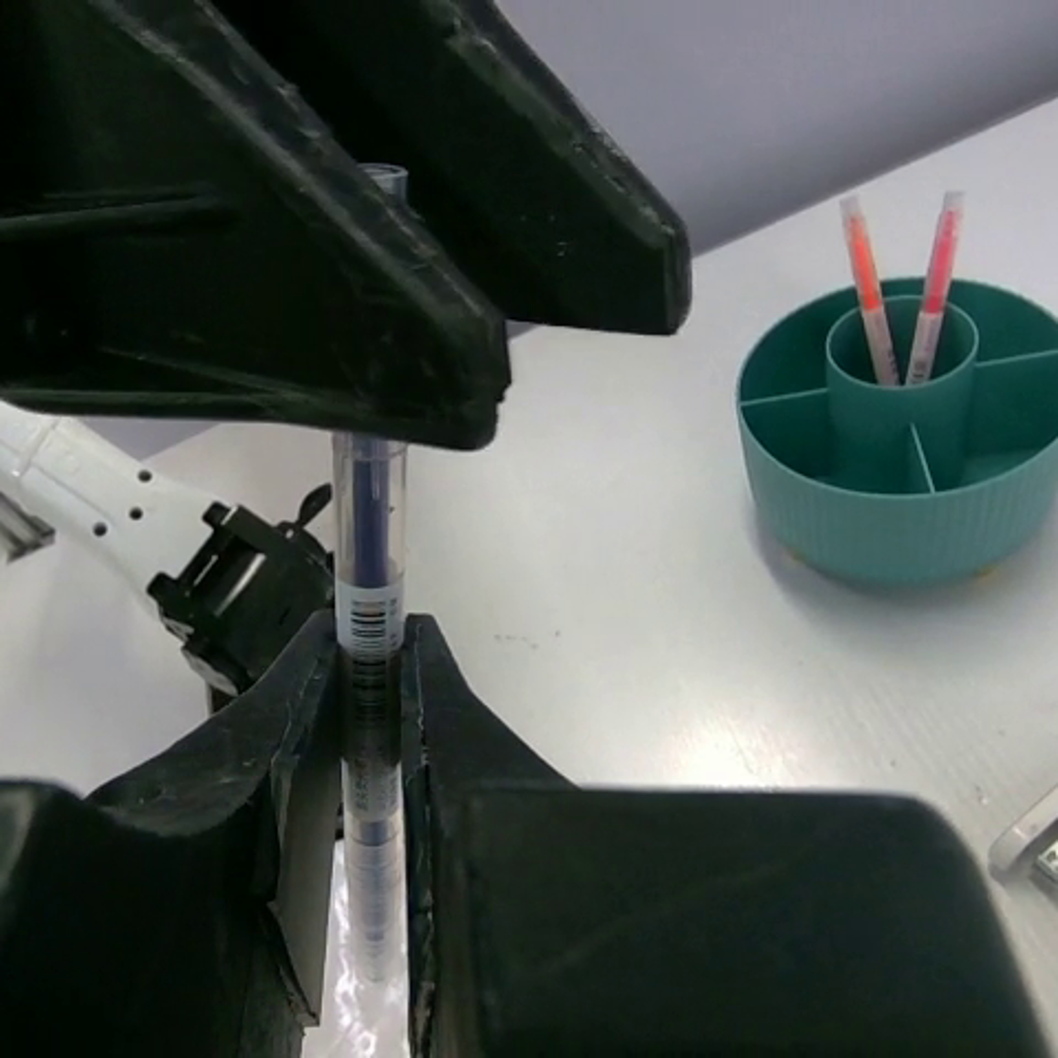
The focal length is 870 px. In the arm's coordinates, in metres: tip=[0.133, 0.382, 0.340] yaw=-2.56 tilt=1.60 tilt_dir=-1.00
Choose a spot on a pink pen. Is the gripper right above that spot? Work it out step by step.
Pink pen: at (944, 252)
Where the gripper would land: (373, 633)
Gap right in the picture ≈ 0.199 m
Gap up in the picture ≈ 0.264 m
Picture right, in the arm's axes = (cos(yaw), sin(yaw)) = (cos(-2.56), sin(-2.56)) = (-0.836, -0.549)
Picture up, in the arm's axes = (-sin(yaw), cos(yaw)) = (0.549, -0.836)
Move = gap right · picture right + gap up · picture up = 0.199 · (-0.836, -0.549) + 0.264 · (0.549, -0.836) = (-0.021, -0.330) m
Goal = tip + move = (0.133, 0.382) + (-0.021, -0.330) = (0.112, 0.052) m
Length of the move = √((-0.021)² + (-0.330)²) = 0.331 m
Lined up (within 0.02 m)? 0.331 ≥ 0.02, so no
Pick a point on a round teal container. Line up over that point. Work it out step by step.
Round teal container: at (895, 472)
Where the gripper would land: (373, 633)
Gap right in the picture ≈ 0.164 m
Gap up in the picture ≈ 0.218 m
Picture right, in the arm's axes = (cos(yaw), sin(yaw)) = (cos(-2.56), sin(-2.56)) = (-0.836, -0.549)
Picture up, in the arm's axes = (-sin(yaw), cos(yaw)) = (0.549, -0.836)
Move = gap right · picture right + gap up · picture up = 0.164 · (-0.836, -0.549) + 0.218 · (0.549, -0.836) = (-0.017, -0.272) m
Goal = tip + move = (0.133, 0.382) + (-0.017, -0.272) = (0.116, 0.110) m
Length of the move = √((-0.017)² + (-0.272)²) = 0.273 m
Lined up before moving (within 0.02 m)? 0.273 ≥ 0.02, so no
